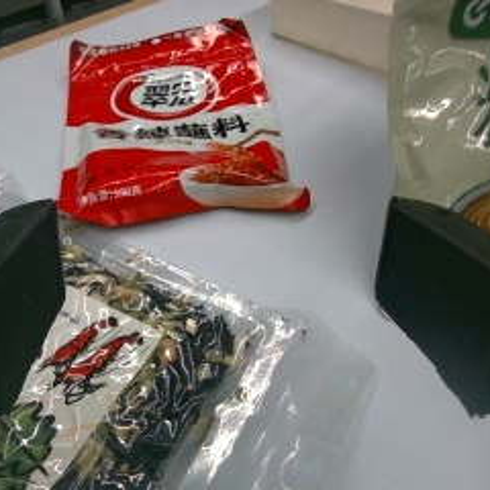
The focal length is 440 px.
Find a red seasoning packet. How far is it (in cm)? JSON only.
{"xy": [174, 152], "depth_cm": 28.9}
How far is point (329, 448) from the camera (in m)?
0.172
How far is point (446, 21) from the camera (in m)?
0.202
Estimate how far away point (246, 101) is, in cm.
34.0
